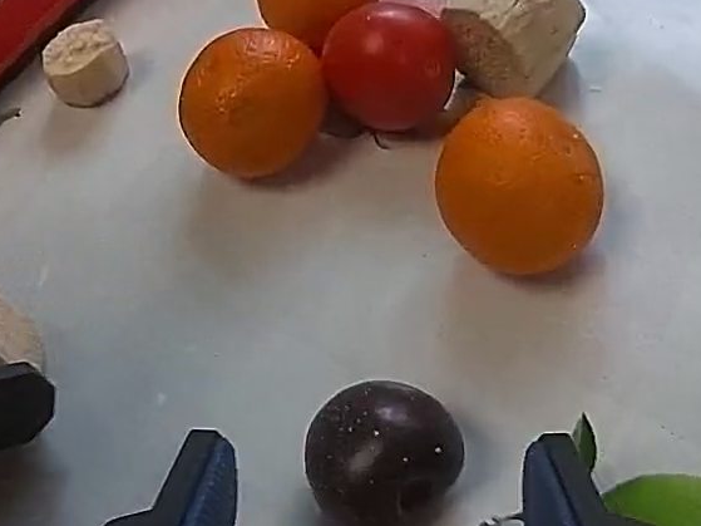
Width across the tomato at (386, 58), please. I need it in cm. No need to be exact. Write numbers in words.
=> Three centimetres.
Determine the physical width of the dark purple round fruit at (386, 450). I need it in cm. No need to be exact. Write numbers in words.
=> Three centimetres.
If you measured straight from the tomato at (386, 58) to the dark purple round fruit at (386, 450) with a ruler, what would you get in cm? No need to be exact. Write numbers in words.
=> Nine centimetres.
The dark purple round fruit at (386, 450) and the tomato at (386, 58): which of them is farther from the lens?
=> The tomato.
